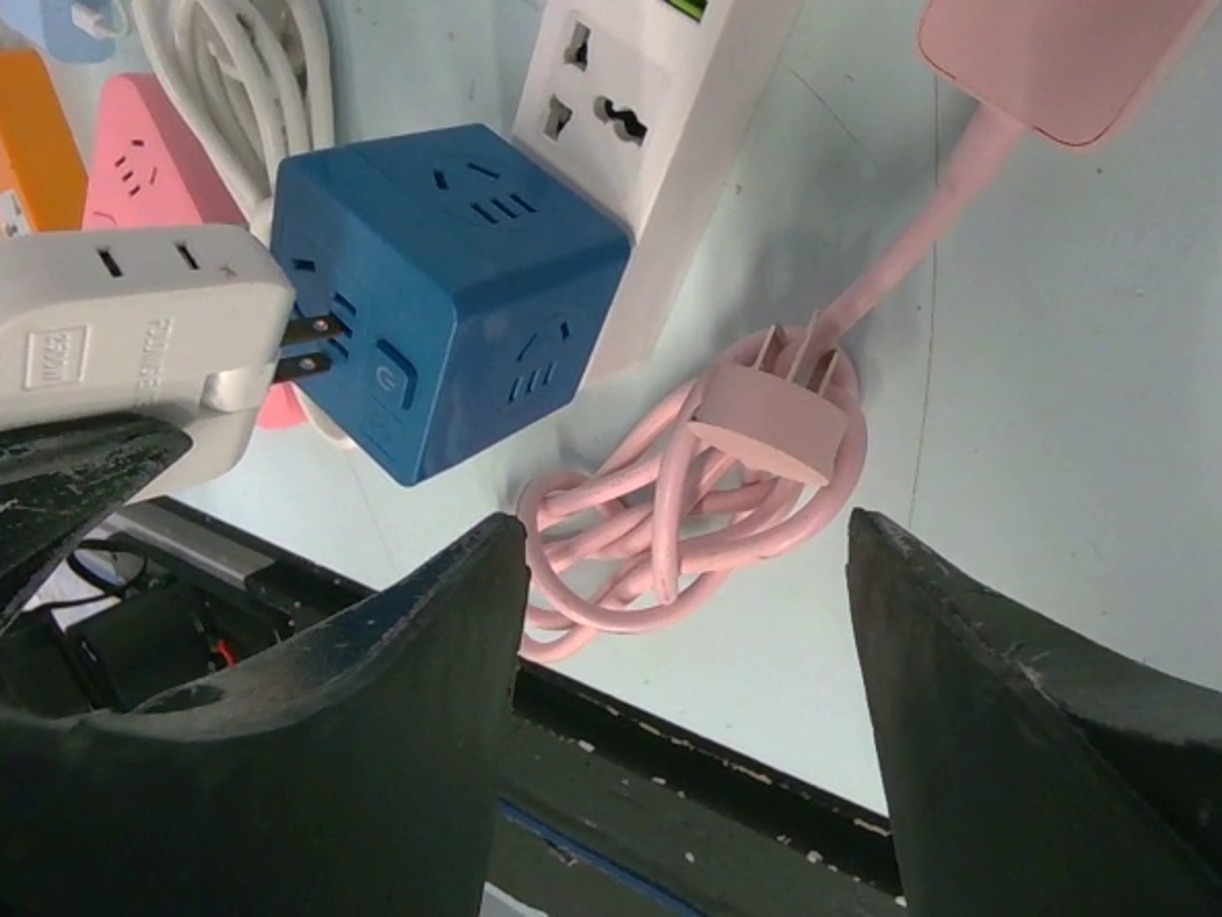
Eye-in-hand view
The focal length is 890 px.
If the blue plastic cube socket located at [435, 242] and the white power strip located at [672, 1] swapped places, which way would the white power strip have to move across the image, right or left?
left
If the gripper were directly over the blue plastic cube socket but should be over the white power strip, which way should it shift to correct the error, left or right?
right
